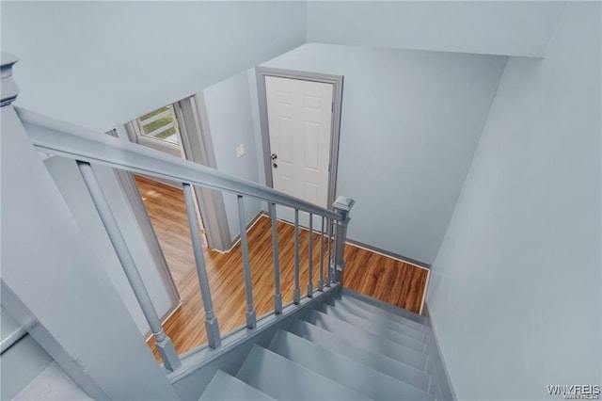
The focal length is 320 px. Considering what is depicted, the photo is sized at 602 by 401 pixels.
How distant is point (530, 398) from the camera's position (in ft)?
3.30

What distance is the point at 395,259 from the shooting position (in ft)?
11.0

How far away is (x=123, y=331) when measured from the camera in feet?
2.01

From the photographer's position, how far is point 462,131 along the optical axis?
7.87 feet

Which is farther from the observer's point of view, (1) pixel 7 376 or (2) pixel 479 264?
(2) pixel 479 264

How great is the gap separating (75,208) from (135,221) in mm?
596

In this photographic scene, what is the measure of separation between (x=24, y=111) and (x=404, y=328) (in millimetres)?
2608

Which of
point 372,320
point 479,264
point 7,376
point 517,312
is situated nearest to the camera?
point 7,376

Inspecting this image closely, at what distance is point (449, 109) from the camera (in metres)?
2.38

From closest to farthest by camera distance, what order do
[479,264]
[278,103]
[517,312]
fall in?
[517,312], [479,264], [278,103]

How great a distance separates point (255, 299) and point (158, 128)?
8.72ft

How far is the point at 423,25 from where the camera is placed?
138 cm

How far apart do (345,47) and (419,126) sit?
861 mm

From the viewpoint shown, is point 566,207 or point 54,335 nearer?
point 54,335

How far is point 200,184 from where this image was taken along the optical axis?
852mm

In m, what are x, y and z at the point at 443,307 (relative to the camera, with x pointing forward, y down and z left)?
(2.16, 0.73, -0.97)

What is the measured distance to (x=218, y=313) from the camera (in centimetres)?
271

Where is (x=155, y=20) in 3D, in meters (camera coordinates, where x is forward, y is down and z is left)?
(0.84, -0.48, 0.39)

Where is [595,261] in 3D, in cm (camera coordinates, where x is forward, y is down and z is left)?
(84, 16, -78)

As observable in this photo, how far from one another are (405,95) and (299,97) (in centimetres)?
94

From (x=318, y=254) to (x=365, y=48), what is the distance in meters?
1.99

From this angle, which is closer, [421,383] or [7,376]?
[7,376]

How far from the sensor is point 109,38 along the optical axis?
2.46 ft
